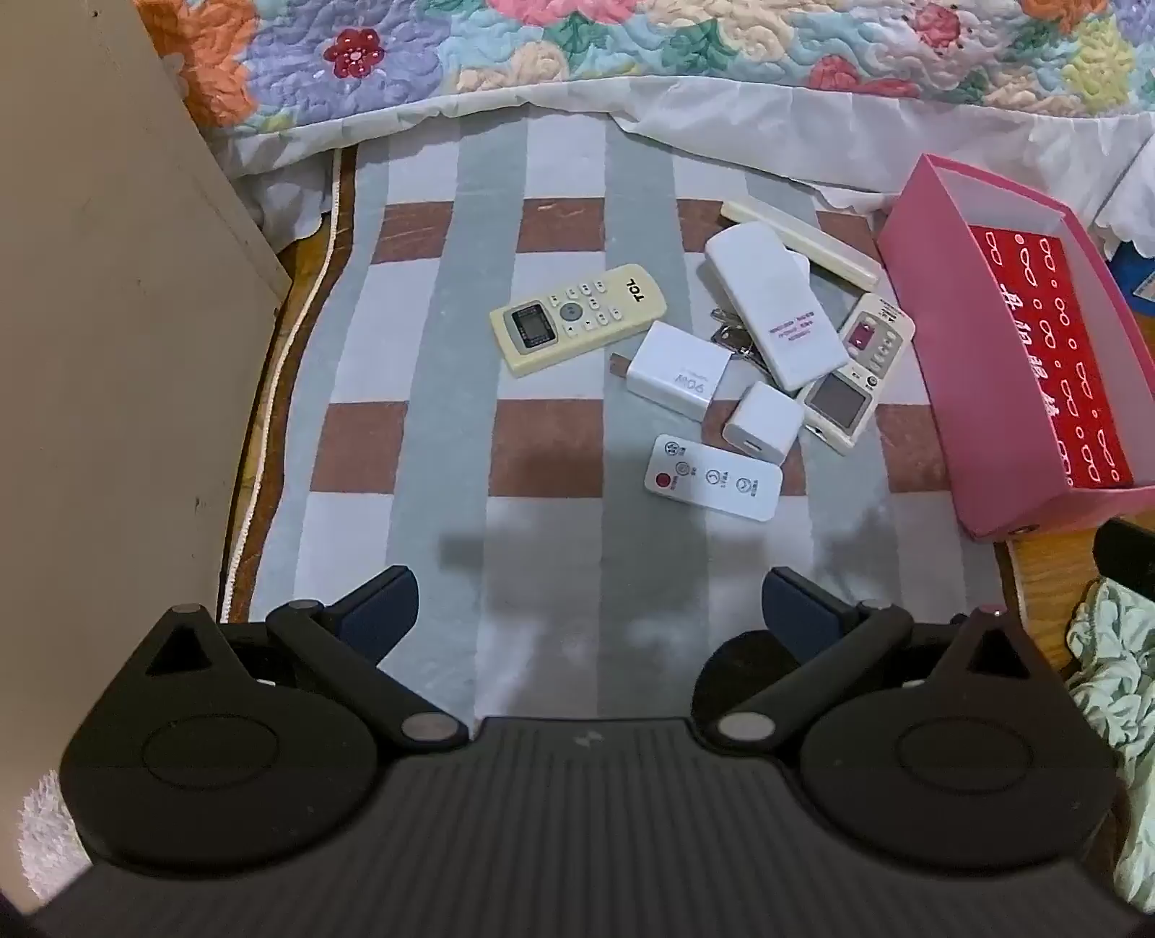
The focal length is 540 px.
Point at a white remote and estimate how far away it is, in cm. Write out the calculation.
Position in the image: (683, 470)
Endpoints: (650, 461), (778, 495)
Size in the image = √((778 - 650)² + (495 - 461)²) = 132 px
Real size ≈ 8.4 cm
Depth = focal length × real size / size in the image = 540 × 8.4 / 132 = 34.4 cm
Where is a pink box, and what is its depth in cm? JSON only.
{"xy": [1008, 480], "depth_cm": 25.8}
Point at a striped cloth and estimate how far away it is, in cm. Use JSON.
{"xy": [575, 594], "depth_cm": 30.7}
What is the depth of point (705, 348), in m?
0.339
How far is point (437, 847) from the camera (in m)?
0.041
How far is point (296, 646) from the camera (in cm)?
7.7
